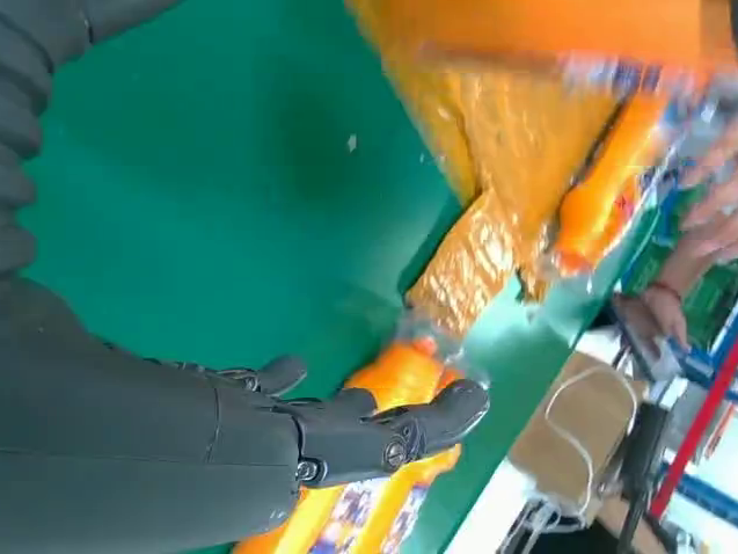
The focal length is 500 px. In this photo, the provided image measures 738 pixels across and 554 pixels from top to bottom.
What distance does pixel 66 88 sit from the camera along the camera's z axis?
20.4 cm

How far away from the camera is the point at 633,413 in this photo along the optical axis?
0.74 meters

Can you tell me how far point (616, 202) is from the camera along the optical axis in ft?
1.68

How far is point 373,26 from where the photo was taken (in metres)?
0.30

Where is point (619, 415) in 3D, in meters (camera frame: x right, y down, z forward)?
(0.376, 0.208, 0.743)

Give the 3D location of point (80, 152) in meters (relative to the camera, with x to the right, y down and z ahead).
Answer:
(-0.125, -0.054, 0.216)

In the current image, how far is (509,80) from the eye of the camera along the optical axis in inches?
15.88

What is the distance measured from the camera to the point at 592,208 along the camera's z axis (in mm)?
498

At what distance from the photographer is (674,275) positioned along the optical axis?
931 mm

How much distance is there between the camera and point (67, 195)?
0.22 meters

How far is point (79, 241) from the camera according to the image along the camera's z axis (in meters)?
0.23

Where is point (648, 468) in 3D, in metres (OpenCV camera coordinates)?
(0.407, 0.279, 0.719)
